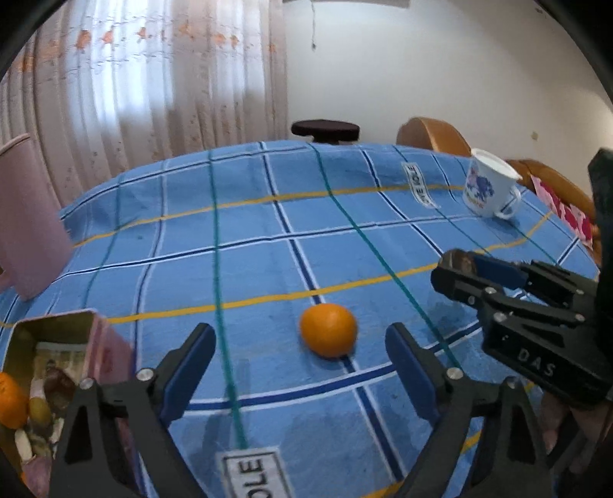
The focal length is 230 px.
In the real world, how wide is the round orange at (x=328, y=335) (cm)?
3.7

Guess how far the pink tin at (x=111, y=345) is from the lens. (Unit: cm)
11.4

